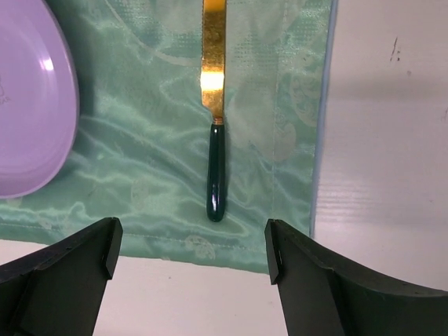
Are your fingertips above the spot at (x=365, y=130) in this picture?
no
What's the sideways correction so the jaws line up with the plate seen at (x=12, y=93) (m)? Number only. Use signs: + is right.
-0.15
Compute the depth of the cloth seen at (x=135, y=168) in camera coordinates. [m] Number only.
0.25
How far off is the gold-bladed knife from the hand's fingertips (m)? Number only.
0.11
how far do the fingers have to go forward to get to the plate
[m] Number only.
0.13
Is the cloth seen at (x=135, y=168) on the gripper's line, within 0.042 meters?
no
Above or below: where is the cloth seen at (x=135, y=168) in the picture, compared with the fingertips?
above
